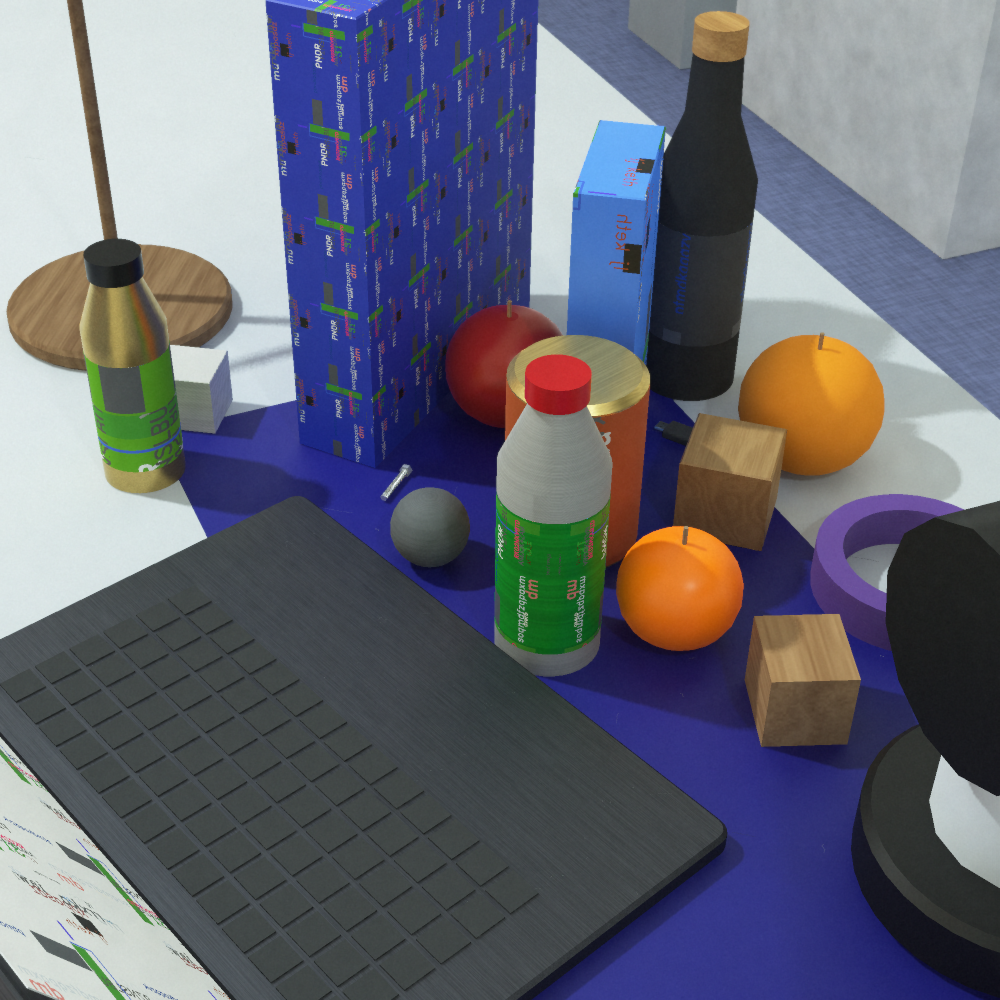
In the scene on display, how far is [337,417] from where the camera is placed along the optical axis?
0.926 metres

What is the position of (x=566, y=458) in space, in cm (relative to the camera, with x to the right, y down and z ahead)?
(3.0, -1.9, 72.7)

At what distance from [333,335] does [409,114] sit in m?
0.129

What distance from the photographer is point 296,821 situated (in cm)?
70.8

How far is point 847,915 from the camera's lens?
68.7 centimetres

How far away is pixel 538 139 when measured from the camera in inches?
50.77

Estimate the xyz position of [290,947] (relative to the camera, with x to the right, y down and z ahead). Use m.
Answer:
(-0.086, 0.183, 0.655)

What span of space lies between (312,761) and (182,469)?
255 mm

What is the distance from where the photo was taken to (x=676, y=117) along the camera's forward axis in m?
2.890

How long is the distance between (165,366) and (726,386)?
34.8cm

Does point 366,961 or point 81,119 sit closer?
point 366,961

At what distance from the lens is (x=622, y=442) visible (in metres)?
0.814

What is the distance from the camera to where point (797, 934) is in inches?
26.73

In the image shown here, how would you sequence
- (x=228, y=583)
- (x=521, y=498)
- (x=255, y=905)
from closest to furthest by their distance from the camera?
(x=255, y=905)
(x=521, y=498)
(x=228, y=583)

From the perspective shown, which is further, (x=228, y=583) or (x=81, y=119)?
(x=81, y=119)

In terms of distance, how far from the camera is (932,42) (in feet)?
7.822

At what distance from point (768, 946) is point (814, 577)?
9.24 inches
